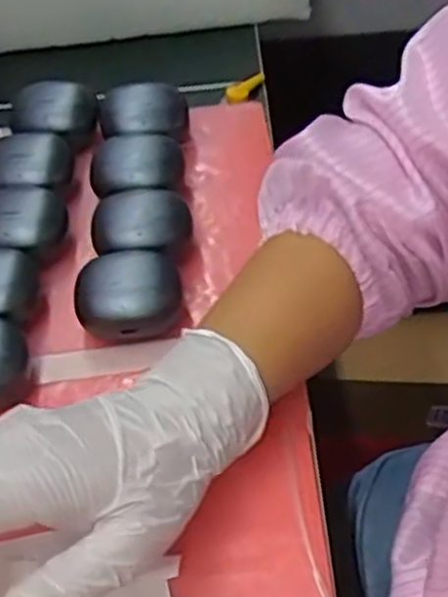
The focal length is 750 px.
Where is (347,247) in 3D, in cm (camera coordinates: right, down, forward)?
(5.6, -2.2, 34.7)

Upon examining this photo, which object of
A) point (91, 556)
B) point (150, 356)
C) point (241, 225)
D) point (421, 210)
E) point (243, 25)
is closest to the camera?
point (91, 556)

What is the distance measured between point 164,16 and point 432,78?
345 mm

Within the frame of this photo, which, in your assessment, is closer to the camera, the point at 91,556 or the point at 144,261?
the point at 91,556

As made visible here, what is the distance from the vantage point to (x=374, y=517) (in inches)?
18.15

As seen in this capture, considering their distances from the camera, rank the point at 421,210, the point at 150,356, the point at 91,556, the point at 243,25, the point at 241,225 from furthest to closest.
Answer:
the point at 243,25
the point at 241,225
the point at 150,356
the point at 421,210
the point at 91,556

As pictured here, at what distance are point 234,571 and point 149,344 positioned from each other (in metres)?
0.14

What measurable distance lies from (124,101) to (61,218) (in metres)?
0.10

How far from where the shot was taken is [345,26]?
1441mm

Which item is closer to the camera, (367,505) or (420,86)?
(420,86)

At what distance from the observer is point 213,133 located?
0.54 m

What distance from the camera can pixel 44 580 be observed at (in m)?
0.25

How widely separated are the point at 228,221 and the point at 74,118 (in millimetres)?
129

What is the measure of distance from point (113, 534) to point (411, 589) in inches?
5.62

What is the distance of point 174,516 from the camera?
0.28 metres

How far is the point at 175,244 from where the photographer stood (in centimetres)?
43.8

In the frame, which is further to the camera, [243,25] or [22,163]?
[243,25]

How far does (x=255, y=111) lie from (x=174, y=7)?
13.8cm

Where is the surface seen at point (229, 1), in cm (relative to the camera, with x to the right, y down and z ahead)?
(0.5, -22.7, 64.0)

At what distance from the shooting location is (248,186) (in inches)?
19.74

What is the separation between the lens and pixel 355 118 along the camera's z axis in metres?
0.38

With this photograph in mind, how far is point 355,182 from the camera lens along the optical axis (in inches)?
13.43

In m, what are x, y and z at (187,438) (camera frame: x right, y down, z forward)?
(-0.014, 0.055, 0.291)
